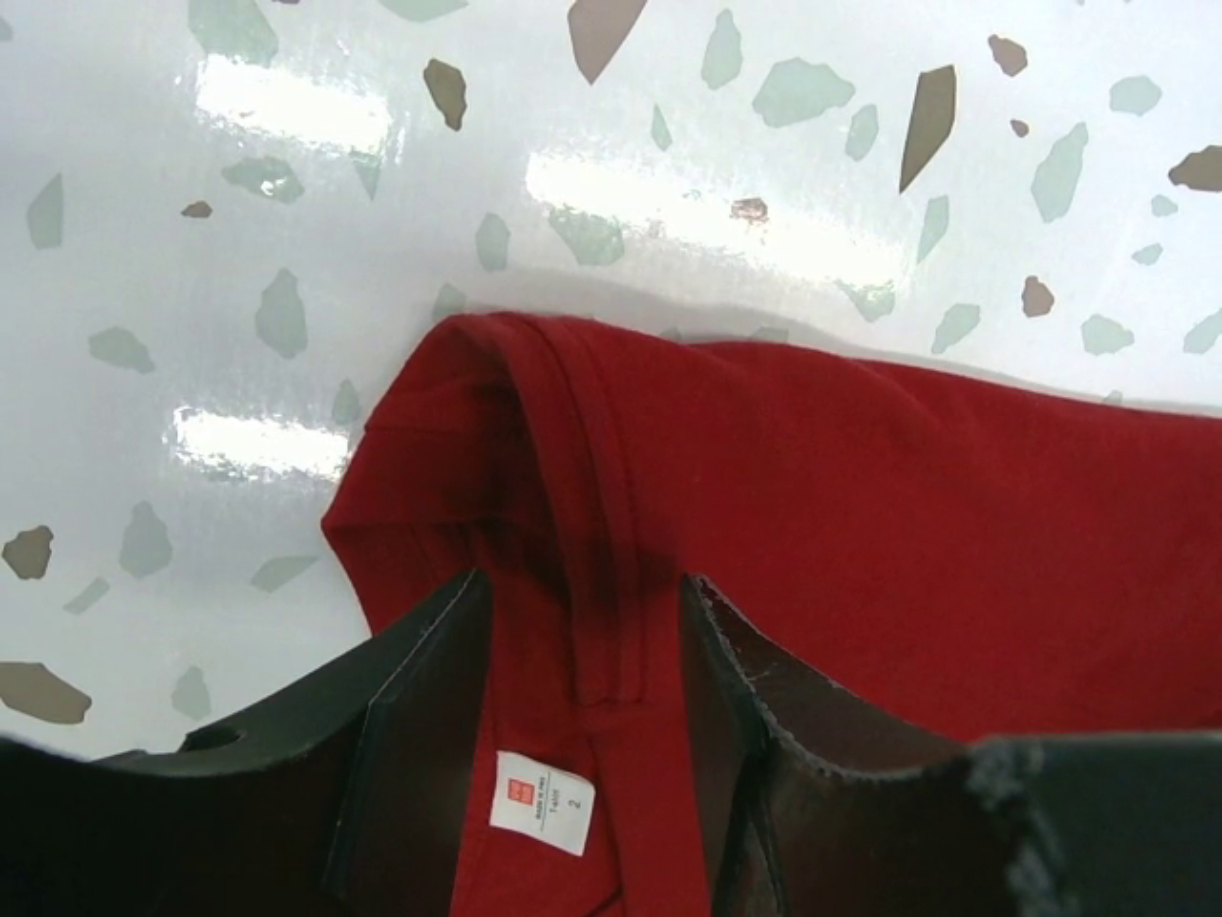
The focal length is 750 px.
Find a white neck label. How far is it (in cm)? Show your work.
Position in the image: (541, 801)
Edges: (495, 786), (588, 819)
Apparent span = sqrt((588 - 495)^2 + (819 - 786)^2) = 99 px
Physical span: about 2.5 cm
Depth = focal length * physical span / apparent span = 750 * 2.5 / 99 = 18.9 cm
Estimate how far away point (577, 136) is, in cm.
15.0
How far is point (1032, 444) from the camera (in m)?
0.18
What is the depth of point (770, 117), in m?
0.16
